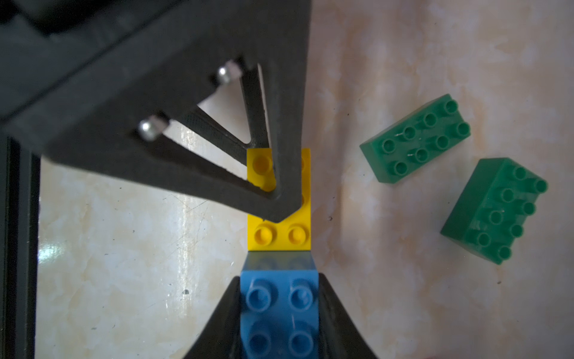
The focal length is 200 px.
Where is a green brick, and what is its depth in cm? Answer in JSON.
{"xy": [433, 129], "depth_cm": 14.0}
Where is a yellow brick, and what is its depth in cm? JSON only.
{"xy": [288, 234], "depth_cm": 9.7}
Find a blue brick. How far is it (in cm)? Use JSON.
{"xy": [279, 275], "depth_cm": 8.1}
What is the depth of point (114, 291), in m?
0.155
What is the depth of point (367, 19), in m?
0.157
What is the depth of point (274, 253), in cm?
9.6
